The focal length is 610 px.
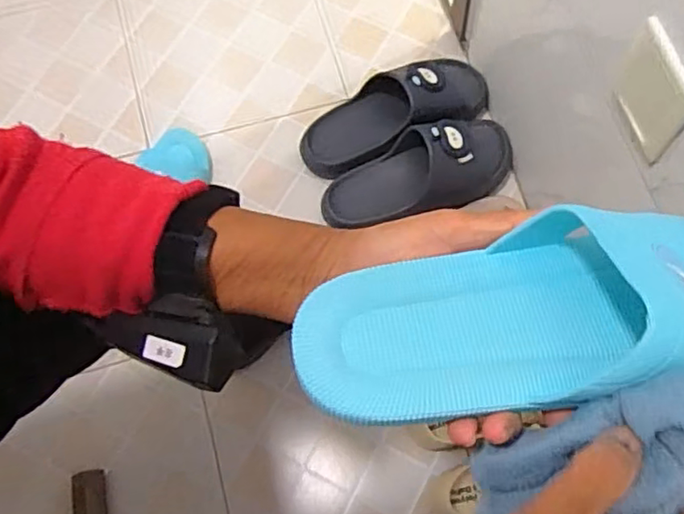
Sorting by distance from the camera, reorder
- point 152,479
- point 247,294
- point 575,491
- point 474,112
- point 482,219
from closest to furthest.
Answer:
1. point 575,491
2. point 482,219
3. point 247,294
4. point 152,479
5. point 474,112

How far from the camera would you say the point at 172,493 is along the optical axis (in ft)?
2.570

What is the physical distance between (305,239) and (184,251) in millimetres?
63

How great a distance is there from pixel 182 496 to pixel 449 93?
2.147 feet

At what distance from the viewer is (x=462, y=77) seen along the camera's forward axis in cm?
90.2

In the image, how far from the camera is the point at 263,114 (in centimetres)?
97.8

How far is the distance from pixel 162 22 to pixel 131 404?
2.100 feet

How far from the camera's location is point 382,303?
285 millimetres

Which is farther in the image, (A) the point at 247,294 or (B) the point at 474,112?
(B) the point at 474,112

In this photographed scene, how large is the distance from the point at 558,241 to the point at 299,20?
857mm

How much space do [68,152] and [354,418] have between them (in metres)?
0.223

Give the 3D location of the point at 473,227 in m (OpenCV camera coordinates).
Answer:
(0.065, -0.014, 0.297)

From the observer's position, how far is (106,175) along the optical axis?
350 millimetres

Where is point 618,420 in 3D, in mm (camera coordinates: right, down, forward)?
(113, 67, 234)

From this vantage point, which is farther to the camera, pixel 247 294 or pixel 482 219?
pixel 247 294

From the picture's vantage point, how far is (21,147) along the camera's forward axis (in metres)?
0.346

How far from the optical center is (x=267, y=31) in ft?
3.445

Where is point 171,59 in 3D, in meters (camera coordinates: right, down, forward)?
(-0.272, -0.316, 1.056)

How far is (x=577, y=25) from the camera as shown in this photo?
0.850 metres

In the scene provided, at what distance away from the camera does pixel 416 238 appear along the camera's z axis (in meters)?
0.299

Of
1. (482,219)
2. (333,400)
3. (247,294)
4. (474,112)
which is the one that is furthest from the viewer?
(474,112)

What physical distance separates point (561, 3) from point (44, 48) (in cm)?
83.1

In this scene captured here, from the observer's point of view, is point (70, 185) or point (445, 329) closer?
point (445, 329)
